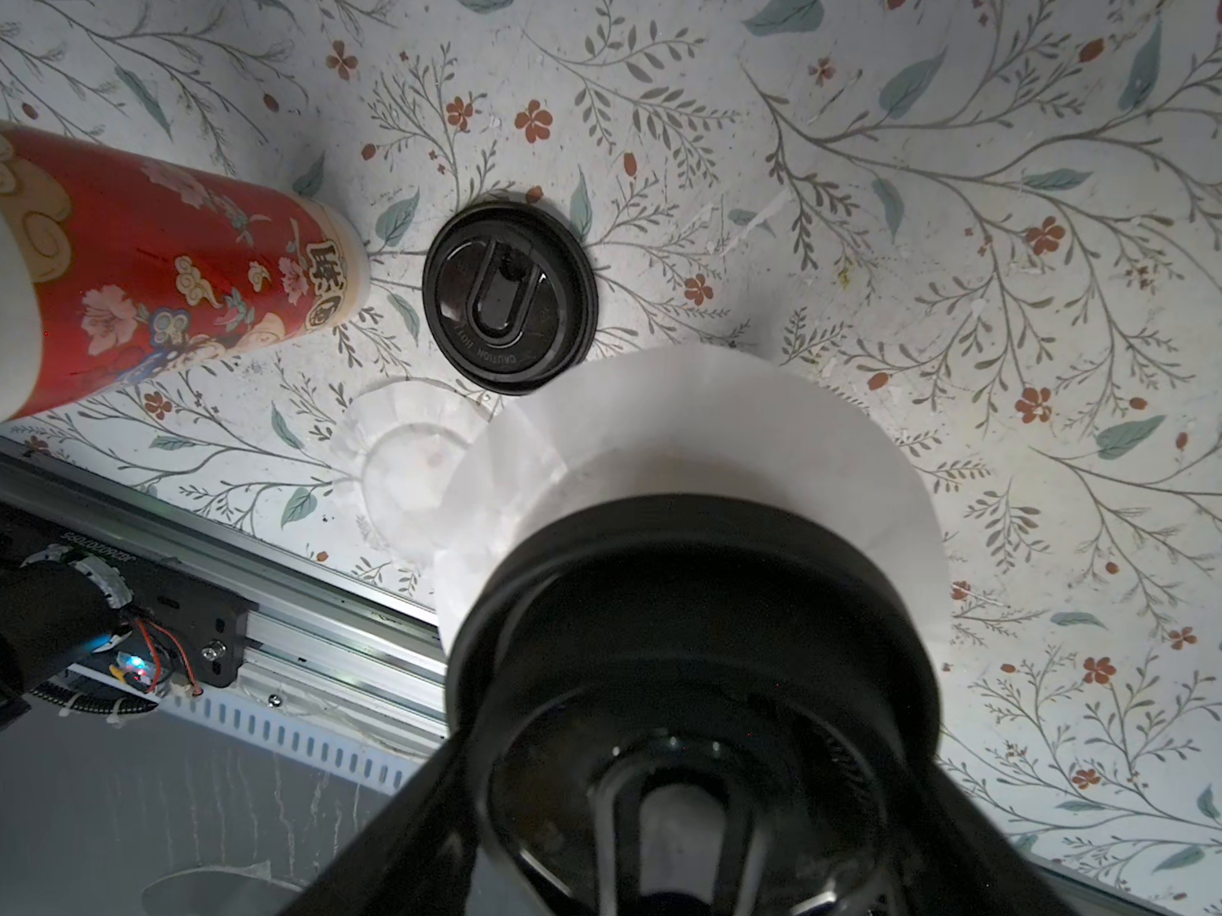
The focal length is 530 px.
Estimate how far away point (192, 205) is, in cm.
18.0
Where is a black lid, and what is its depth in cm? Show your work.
Location: (508, 280)
Endpoints: (432, 334), (584, 255)
Span in the image = √((584 - 432)² + (334 - 255)²) = 171 px
Actual span ≈ 8.6 cm
Depth = focal length · actual span / span in the image = 530 · 8.6 / 171 = 26.7 cm
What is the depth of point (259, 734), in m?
0.39
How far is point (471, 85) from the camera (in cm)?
24.8
